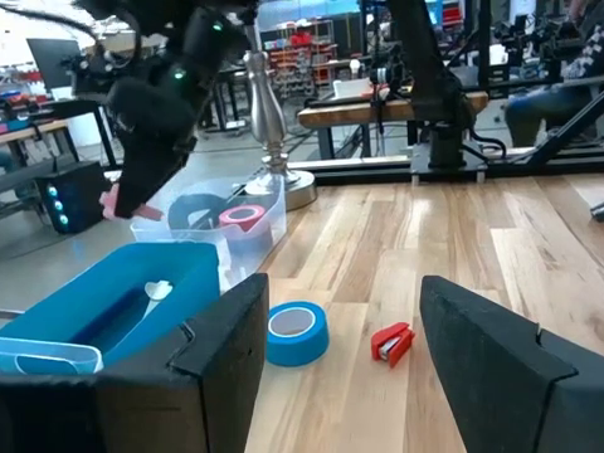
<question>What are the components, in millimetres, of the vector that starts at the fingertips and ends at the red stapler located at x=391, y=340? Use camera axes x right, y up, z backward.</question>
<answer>(60, -75, -240)</answer>
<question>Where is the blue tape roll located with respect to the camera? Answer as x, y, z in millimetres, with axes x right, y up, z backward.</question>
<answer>(-12, -82, -380)</answer>
